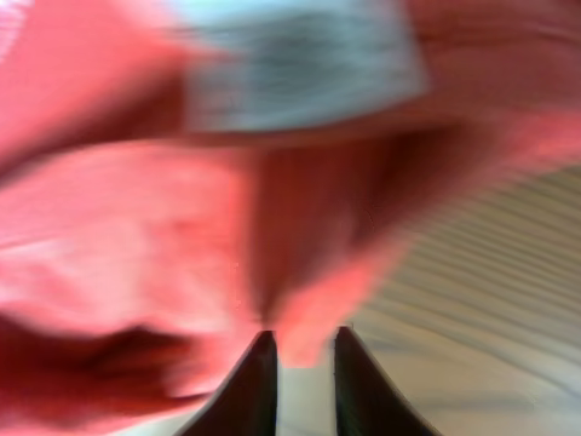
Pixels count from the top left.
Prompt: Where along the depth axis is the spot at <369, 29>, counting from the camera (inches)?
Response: About 4.5 in

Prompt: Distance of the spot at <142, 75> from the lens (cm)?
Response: About 12.4 cm

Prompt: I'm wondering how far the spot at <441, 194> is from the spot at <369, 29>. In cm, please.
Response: About 6.1 cm

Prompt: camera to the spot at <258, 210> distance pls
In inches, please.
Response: About 5.3 in

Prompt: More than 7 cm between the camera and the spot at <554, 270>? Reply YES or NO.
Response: YES

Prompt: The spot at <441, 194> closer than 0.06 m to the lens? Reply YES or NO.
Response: NO

